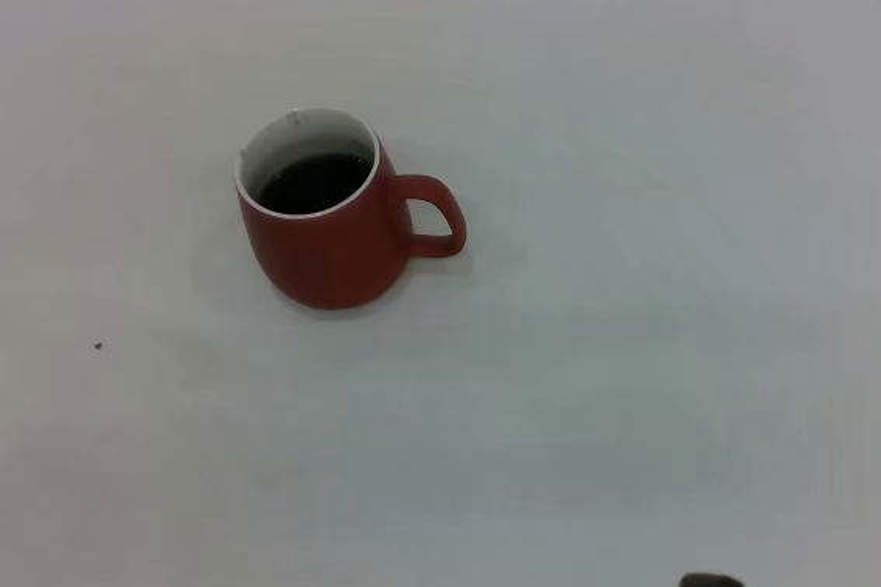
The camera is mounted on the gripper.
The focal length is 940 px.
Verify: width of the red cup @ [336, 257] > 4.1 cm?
Yep.

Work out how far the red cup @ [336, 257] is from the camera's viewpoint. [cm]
Approx. 52.6 cm.

